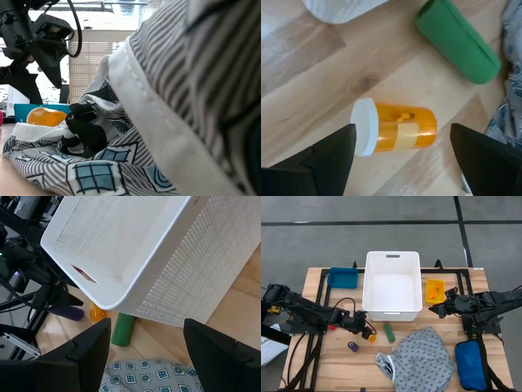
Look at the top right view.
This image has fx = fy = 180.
**Question:** If I'm looking through this camera, how far away is the orange pill bottle located at (394, 129), in centimetres? Answer in JSON.
**Answer:** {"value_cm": 13.5}

**Question:** Estimate how far from the lens pixel (501, 119) is. Measure in centimetres. Answer in JSON.
**Answer:** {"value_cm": 24.2}

**Question:** Can you see whether pixel (403, 14) or pixel (307, 39) is farther from the camera? Answer in JSON.
**Answer:** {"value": "pixel (403, 14)"}

**Question:** Less than 10 cm between the lens and pixel (458, 56)? Answer in JSON.
**Answer:** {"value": false}

**Question:** I want to know how far pixel (512, 27) is from the camera. Measure in centimetres. Answer in JSON.
**Answer:** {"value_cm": 22.8}

**Question:** What depth does the camera see pixel (386, 101) at, in centimetres? Answer in JSON.
**Answer:** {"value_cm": 17.8}

